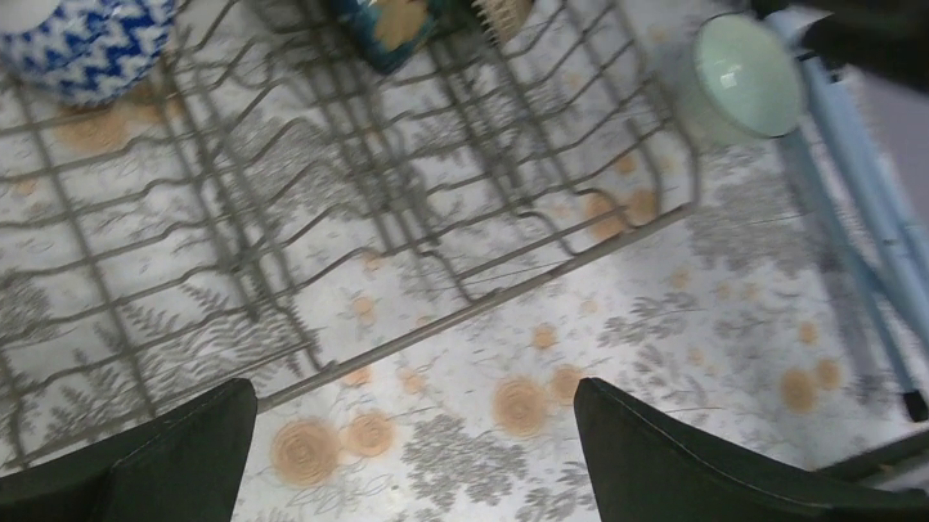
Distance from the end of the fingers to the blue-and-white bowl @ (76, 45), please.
Around 26 cm to the blue-and-white bowl @ (76, 45).
